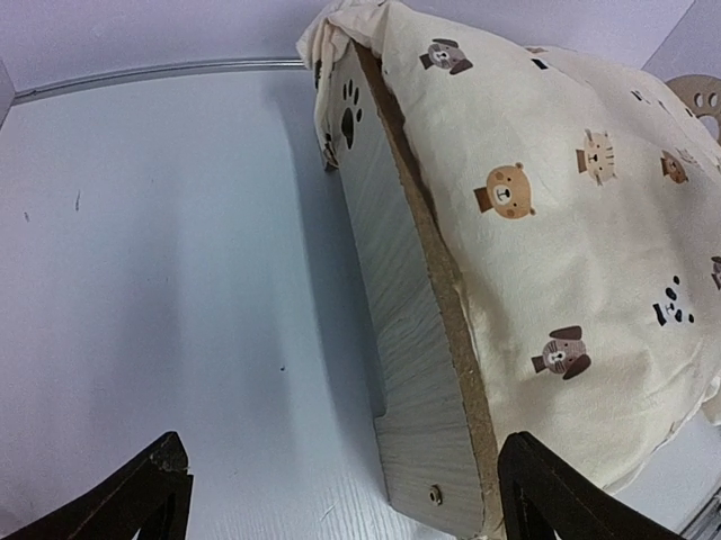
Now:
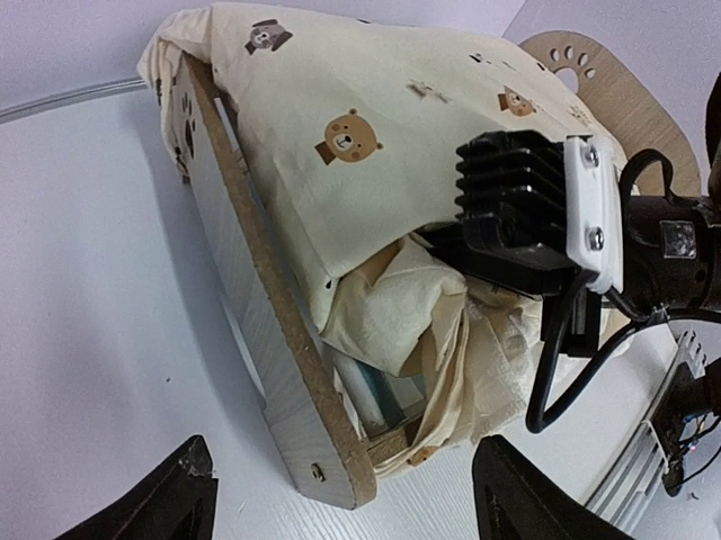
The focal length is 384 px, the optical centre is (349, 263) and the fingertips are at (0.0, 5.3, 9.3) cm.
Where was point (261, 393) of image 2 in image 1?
[385, 401]
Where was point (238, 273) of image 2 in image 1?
[396, 277]
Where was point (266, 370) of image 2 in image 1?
[403, 381]
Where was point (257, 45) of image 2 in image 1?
[435, 62]
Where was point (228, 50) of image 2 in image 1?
[400, 54]
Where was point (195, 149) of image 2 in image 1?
[355, 139]
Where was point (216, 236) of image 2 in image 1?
[370, 231]
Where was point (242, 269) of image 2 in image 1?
[406, 274]
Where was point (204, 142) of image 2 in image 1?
[374, 134]
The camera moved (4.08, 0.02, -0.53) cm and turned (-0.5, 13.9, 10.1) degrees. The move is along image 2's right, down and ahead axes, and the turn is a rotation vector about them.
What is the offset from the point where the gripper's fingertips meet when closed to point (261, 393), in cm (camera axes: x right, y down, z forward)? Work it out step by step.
Same point in image 1: (385, 401)
Lens distortion: too large to triangulate
Estimated depth: about 29.6 cm
Right of the camera: about -7.2 cm
Down from the camera: about 10.6 cm
From the fingertips = (right, down, depth) - fingertips = (-7.2, 10.6, 29.6) - (0.0, 5.3, 9.3) = (-7.2, 5.3, 20.3) cm
Between the fingers? no
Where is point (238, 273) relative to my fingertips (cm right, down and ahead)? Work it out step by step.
Same point in image 1: (396, 277)
Lens distortion: small
With the camera's turn undone = (396, 277) rotated by (0.5, -13.9, -10.1) degrees = (304, 273)
Parallax in x = 304 - 238 = 66 px
Pixels from centre = 304 - 349 = -45 px
Depth = (focal length * move right - pixels from centre * move ahead) / parallax = (384 * 4.08 - (-45) * (-0.53)) / 66 = (1566.72 - 23.85) / 66 = 1542.87 / 66 = 23.4 cm
Right of the camera: about -7.0 cm
Down from the camera: about 0.6 cm
From the fingertips = (right, down, depth) - fingertips = (-7.0, 0.6, 23.4) - (0.0, 5.3, 9.3) = (-7.0, -4.7, 14.1) cm
Between the fingers? no
